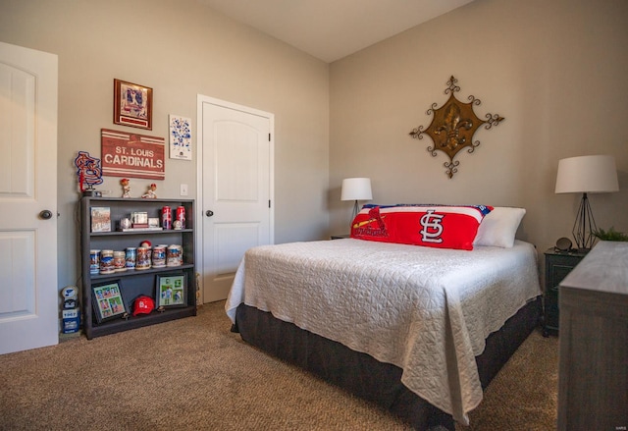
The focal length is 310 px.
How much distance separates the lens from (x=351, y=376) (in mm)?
1498

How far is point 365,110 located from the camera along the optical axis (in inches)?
150

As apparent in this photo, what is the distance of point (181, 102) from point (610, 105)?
11.4 feet

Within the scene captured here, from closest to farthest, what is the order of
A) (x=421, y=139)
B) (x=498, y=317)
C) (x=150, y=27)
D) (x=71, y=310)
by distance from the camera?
(x=498, y=317), (x=71, y=310), (x=150, y=27), (x=421, y=139)

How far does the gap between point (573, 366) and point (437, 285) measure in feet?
2.13

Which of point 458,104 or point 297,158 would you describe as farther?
point 297,158

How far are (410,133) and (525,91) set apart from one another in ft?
3.52

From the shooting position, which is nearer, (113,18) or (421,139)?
(113,18)

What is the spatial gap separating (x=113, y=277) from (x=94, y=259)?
19 cm

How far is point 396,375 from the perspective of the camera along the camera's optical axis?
1.33 metres

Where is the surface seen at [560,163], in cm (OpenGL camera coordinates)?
(177, 37, -222)

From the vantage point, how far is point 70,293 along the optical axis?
2.26 meters

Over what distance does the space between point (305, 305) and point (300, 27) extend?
3046mm

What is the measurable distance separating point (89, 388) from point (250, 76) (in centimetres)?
307

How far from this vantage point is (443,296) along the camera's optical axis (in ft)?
3.97

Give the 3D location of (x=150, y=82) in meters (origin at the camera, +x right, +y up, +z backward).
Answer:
(-1.43, 1.16, -2.72)

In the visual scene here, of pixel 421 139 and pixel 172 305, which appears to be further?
pixel 421 139

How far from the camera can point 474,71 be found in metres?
2.93

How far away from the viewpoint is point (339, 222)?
4129 millimetres

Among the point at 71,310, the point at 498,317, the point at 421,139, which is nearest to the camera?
the point at 498,317

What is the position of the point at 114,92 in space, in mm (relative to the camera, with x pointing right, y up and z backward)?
(-1622, 996, -2520)

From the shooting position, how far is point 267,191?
359 centimetres

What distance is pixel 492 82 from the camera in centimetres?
282
